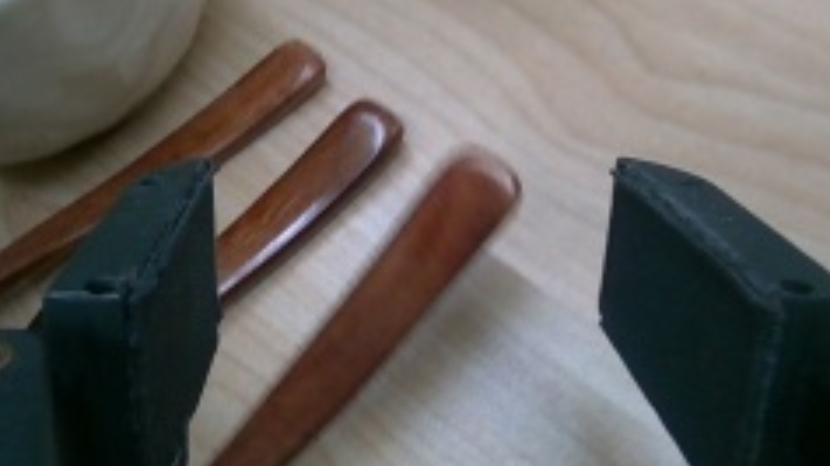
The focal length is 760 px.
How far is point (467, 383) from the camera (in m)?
0.141
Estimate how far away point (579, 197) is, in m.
0.157
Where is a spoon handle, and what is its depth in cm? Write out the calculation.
Location: (471, 197)
Edges: (295, 363), (344, 403)
Size in pixels = sqrt((344 - 295)^2 + (403 - 363)^2) = 63 px
Real size: about 1.1 cm
Distance from the camera = focal length * real size / size in pixels = 760 * 1.1 / 63 = 13.3 cm
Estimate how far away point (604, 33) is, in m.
0.181
